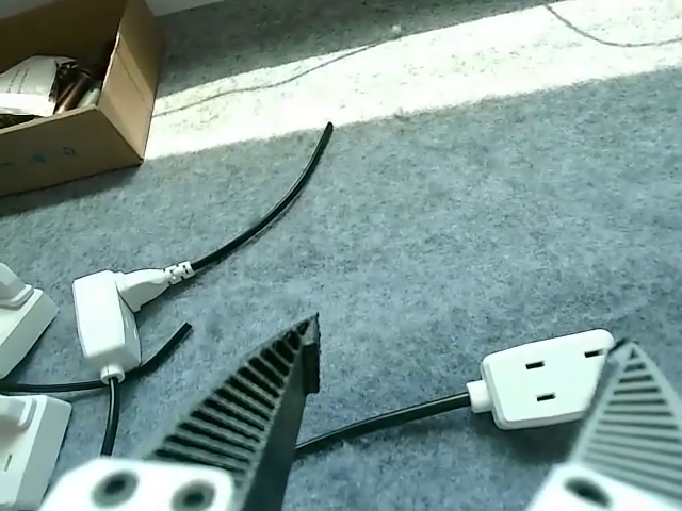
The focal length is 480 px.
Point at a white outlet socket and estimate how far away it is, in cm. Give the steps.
Pixel: (544, 377)
Opposite edges: (535, 342), (552, 424)
Size in the image = √((552 - 535)² + (424 - 342)²) = 84 px
True size ≈ 3.0 cm
Depth = focal length · true size / size in the image = 480 · 3.0 / 84 = 17.1 cm
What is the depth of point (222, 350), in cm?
23.8
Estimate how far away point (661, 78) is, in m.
0.264
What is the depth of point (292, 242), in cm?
26.4
